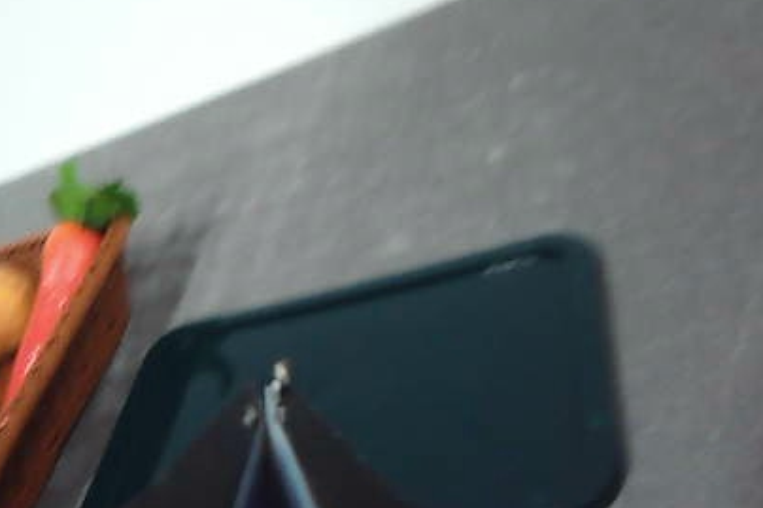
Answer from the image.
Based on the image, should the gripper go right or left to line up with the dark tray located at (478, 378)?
right
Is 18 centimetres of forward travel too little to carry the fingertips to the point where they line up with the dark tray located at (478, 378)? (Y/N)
Y
